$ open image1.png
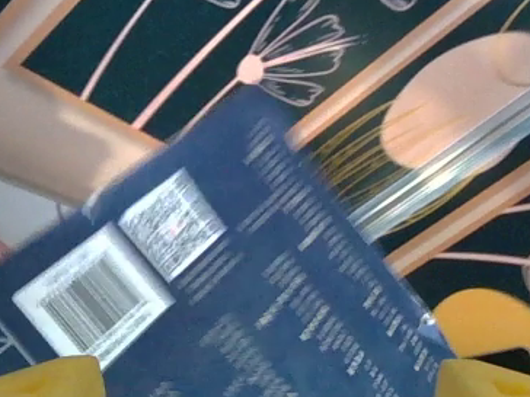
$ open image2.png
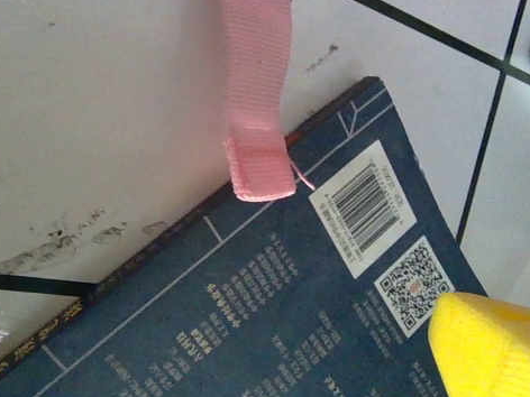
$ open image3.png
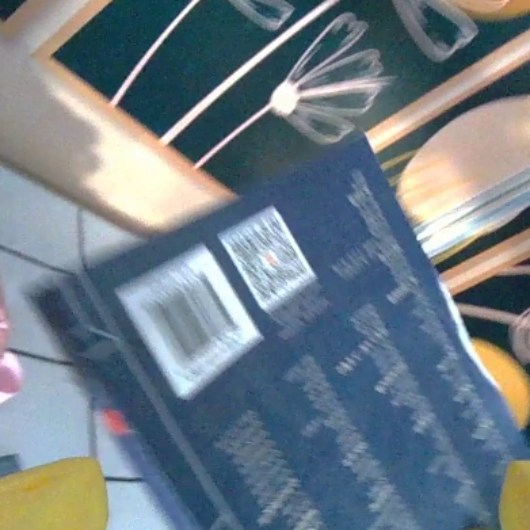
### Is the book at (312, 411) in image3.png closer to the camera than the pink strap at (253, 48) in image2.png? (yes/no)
No

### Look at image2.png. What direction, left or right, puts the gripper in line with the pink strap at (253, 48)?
Right

